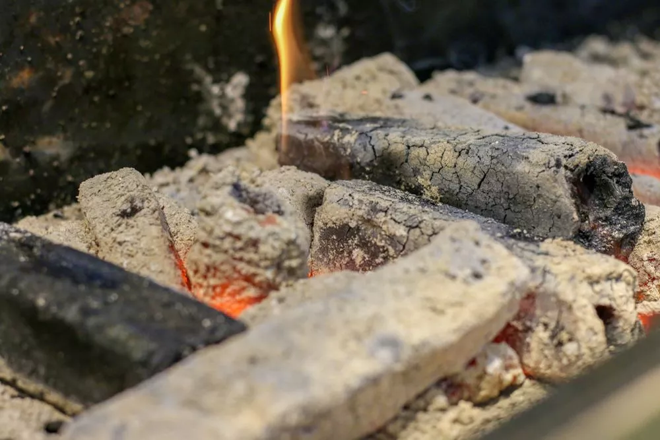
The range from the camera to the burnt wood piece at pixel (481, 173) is 33.9 cm.
